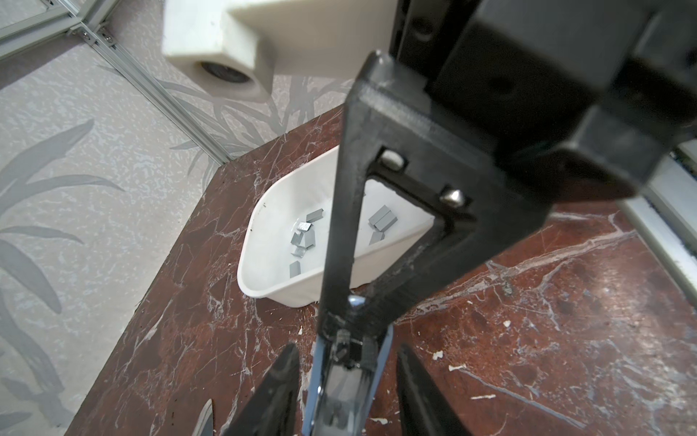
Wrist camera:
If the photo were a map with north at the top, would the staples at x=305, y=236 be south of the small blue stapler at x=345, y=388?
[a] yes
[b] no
b

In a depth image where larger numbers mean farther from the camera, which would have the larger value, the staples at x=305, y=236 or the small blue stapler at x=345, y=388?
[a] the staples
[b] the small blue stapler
a

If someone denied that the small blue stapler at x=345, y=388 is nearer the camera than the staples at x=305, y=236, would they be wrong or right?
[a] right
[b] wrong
b

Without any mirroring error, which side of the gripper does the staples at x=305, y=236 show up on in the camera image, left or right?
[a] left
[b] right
a

